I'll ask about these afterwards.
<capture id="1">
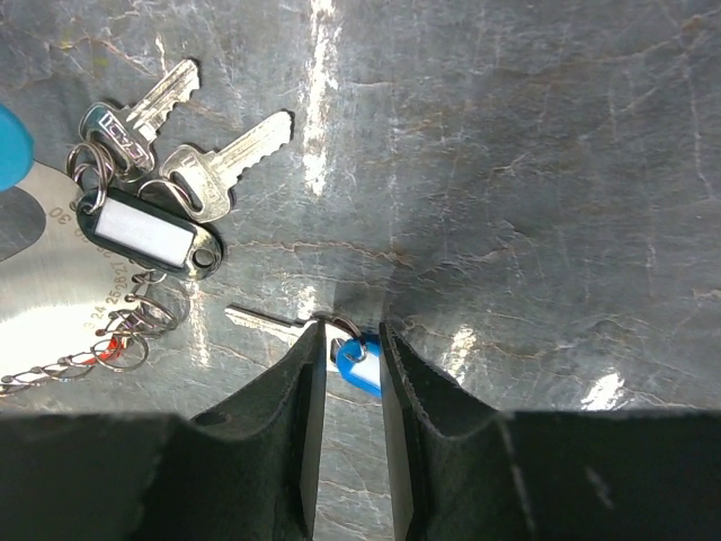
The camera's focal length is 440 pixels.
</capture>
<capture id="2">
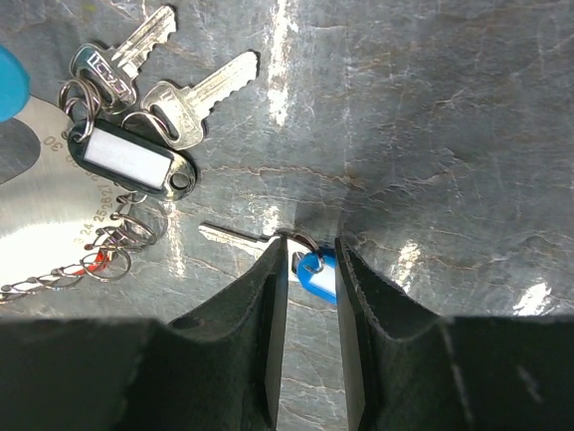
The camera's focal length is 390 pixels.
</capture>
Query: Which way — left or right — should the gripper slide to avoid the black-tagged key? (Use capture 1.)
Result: Right
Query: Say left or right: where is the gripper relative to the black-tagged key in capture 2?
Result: Right
